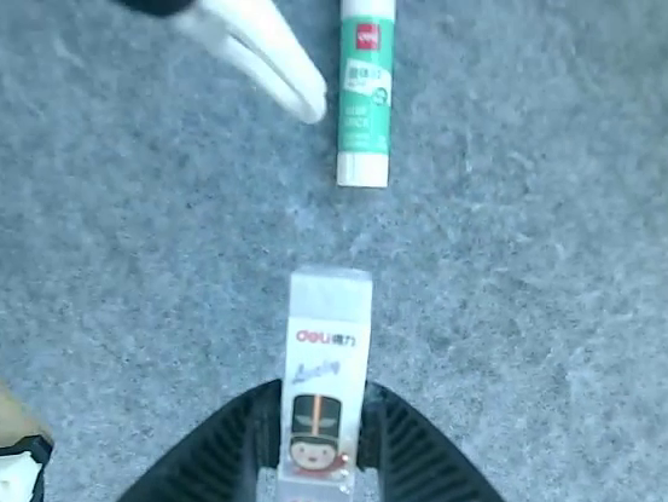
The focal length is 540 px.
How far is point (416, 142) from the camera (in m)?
0.224
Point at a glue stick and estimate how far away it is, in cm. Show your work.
Position in the image: (366, 98)
Edges: (338, 92), (390, 94)
Apparent size = sqrt((390 - 338)**2 + (94 - 92)**2) = 52 px
Real size ~ 2.0 cm
Distance from the camera = focal length * real size / apparent size = 540 * 2.0 / 52 = 20.8 cm
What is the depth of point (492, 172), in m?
0.227
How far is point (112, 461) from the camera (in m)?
0.245
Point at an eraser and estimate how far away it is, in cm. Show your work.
Position in the image: (330, 328)
Edges: (280, 410), (359, 415)
Apparent size = sqrt((359 - 280)**2 + (415 - 410)**2) = 79 px
Real size ~ 1.7 cm
Distance from the camera = focal length * real size / apparent size = 540 * 1.7 / 79 = 11.6 cm
